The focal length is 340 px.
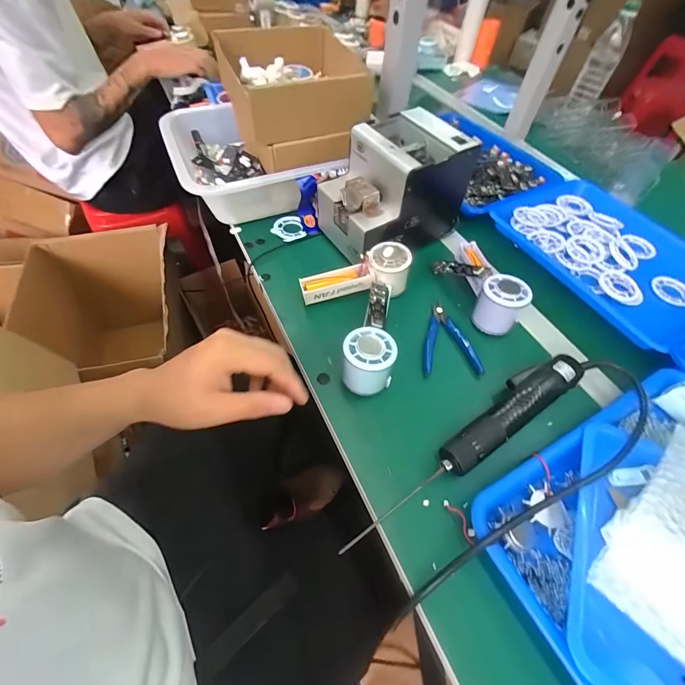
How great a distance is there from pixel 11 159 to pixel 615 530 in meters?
1.78

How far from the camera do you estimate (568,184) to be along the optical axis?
0.64m

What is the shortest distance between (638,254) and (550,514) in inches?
19.18

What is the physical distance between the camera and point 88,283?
1118 mm

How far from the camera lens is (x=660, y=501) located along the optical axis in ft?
0.97

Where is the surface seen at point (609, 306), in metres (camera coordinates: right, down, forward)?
(0.386, -0.051, 0.486)

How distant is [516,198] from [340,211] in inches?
13.60

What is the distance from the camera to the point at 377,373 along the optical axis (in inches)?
15.04

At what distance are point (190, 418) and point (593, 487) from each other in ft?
1.28

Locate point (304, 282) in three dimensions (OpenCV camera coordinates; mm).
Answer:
(-51, -81, 450)

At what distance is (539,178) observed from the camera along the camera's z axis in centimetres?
64.6

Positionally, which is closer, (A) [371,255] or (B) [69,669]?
(B) [69,669]

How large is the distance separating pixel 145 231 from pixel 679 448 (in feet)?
4.15

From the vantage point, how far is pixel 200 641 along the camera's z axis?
0.35 metres

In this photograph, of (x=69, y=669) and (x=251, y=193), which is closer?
(x=69, y=669)

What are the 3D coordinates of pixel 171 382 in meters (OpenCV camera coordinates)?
(-0.144, 0.034, 0.282)

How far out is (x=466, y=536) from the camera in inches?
12.29

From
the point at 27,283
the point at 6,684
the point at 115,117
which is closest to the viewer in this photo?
the point at 6,684

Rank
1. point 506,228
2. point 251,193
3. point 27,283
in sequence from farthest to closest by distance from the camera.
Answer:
point 27,283, point 506,228, point 251,193

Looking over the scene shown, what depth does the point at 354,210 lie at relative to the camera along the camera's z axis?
454 mm

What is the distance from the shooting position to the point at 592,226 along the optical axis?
22.96 inches

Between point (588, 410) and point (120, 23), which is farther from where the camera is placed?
point (120, 23)

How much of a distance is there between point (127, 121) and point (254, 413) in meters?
1.07
